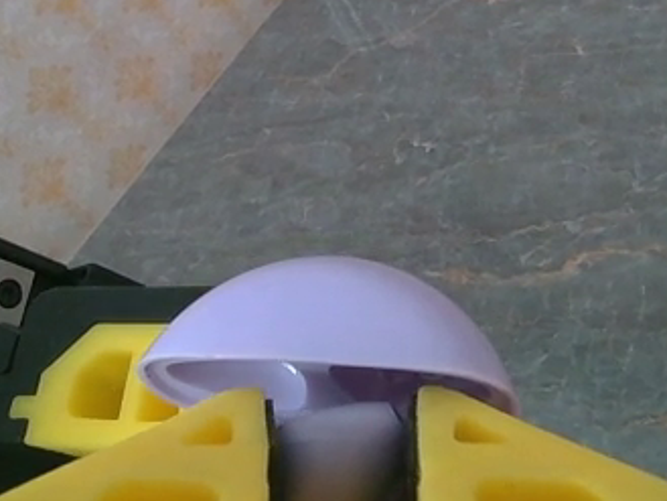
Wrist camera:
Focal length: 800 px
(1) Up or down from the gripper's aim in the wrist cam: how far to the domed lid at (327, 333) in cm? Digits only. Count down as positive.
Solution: -1.3
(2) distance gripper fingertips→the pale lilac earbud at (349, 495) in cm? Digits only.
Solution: 0.7
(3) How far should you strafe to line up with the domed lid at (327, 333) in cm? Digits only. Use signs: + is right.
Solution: -0.3
